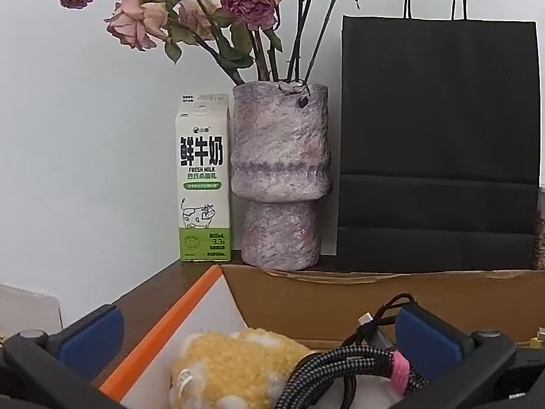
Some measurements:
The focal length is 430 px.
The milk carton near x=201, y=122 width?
2.8 in
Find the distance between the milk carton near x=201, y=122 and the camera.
22.8 in
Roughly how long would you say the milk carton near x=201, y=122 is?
9.3 in
